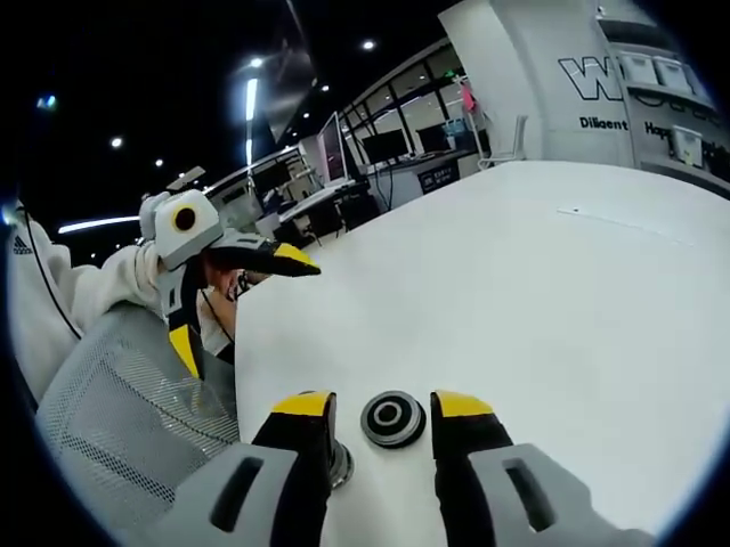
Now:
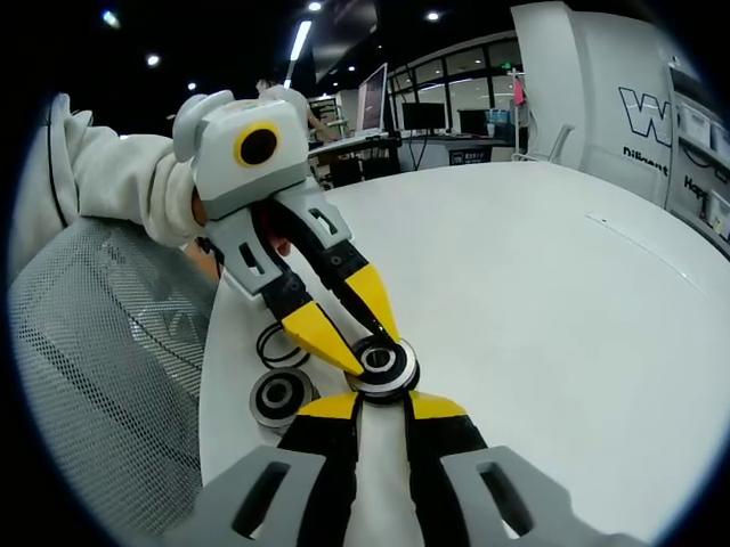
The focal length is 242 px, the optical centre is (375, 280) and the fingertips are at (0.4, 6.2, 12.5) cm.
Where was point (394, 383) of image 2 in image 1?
[403, 429]
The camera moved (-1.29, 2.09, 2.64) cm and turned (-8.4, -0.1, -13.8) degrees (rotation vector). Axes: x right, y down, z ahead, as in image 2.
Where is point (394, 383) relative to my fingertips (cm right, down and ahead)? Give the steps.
Match in image 1: (403, 429)
Lens distortion: too large to triangulate
Depth ≈ 11.6 cm
Right of the camera ≈ 0.9 cm
Down from the camera ≈ 5.3 cm
From the fingertips = (right, down, depth) − fingertips = (0.9, 5.3, 11.6) − (0.4, 6.2, 12.5) = (0.5, -0.9, -0.9) cm
Between the fingers? yes
